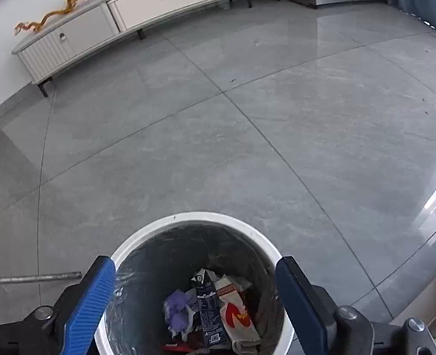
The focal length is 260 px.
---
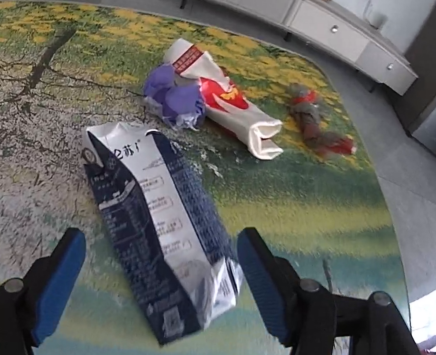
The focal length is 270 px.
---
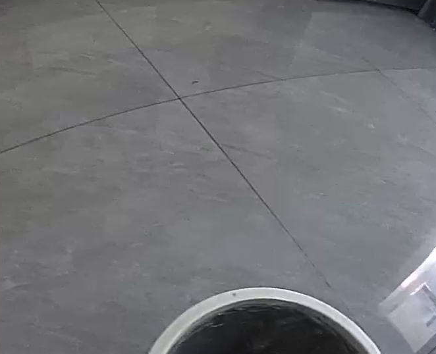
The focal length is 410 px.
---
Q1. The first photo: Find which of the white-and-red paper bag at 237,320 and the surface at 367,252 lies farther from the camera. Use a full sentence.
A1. Seen from the camera, of the white-and-red paper bag at 237,320 and the surface at 367,252 the further one is the surface at 367,252.

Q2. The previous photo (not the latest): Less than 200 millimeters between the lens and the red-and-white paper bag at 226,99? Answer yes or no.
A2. No.

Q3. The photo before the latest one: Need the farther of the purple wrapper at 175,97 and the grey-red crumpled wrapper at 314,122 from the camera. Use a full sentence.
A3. Of the purple wrapper at 175,97 and the grey-red crumpled wrapper at 314,122, the one with the larger depth is the grey-red crumpled wrapper.

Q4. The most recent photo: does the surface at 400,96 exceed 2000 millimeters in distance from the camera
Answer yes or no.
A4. No.

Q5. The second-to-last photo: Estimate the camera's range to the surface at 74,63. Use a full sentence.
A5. The picture puts the surface at 74,63 at a depth of 218 millimeters.

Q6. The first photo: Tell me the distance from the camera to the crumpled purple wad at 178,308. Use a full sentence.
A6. Looking through the camera, the crumpled purple wad at 178,308 is about 388 millimeters away.

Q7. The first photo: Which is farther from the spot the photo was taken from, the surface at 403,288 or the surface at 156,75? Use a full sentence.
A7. When the surface at 403,288 and the surface at 156,75 are compared by camera distance, the farther is the surface at 156,75.

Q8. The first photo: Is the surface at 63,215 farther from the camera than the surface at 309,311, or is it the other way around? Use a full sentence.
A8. Depth comparison of the surface at 63,215 and the surface at 309,311: the farther is the surface at 63,215.

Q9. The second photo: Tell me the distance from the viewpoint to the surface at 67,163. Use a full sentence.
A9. The distance from the camera to the surface at 67,163 is 164 millimeters.

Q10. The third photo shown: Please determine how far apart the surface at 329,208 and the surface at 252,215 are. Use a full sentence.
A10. The straight-line distance between the surface at 329,208 and the surface at 252,215 is 180 millimeters.

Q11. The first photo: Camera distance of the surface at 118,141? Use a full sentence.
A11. Relative to the camera, the surface at 118,141 sits at a depth of 894 millimeters.

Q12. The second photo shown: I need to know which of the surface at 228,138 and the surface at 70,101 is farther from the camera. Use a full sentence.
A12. Of the pair the surface at 228,138 and the surface at 70,101, the one farther out is the surface at 228,138.

